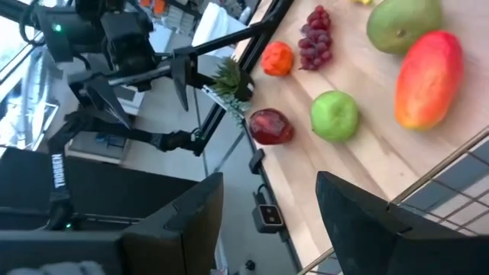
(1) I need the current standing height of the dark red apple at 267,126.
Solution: About 7.3 cm.
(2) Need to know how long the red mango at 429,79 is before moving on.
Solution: About 11.1 cm.
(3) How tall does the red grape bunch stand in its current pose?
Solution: About 4.3 cm.
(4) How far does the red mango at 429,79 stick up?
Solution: About 6.1 cm.
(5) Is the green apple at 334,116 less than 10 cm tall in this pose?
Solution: Yes.
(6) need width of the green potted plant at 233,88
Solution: About 11.9 cm.
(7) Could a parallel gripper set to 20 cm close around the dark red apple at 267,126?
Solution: Yes.
